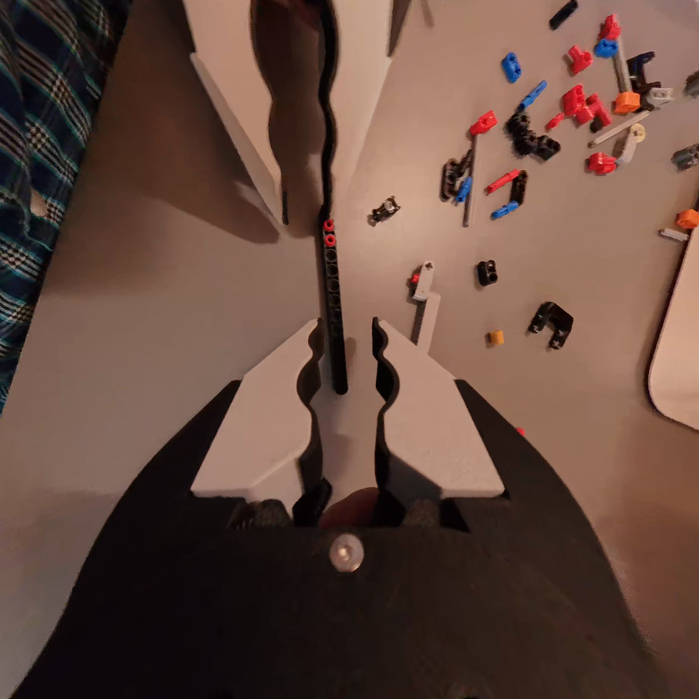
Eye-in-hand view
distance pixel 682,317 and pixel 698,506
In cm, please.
Around 15.4 cm.

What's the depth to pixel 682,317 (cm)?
Around 22.3 cm.

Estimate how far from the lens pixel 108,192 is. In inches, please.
Around 5.5 in.

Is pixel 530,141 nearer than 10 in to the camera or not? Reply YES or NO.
YES.

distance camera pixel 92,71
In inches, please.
Around 5.2 in.

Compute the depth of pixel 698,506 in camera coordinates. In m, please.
Around 0.237 m.

